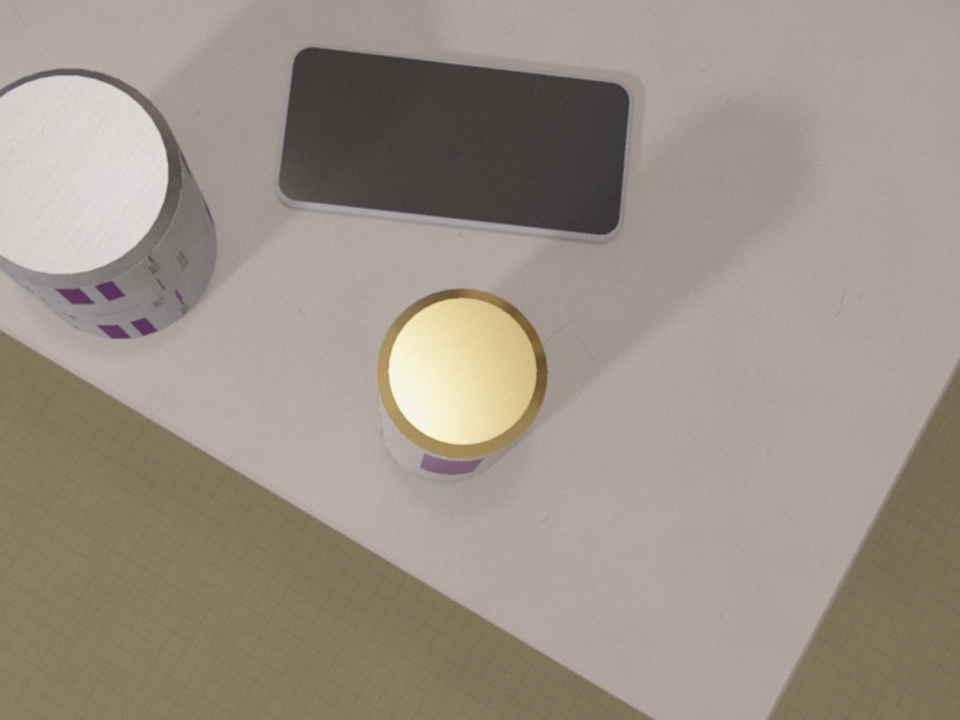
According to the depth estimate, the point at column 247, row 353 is 577 mm from the camera.
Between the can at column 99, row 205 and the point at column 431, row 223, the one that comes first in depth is the can at column 99, row 205.
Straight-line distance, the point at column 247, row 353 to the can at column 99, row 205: 121 mm.
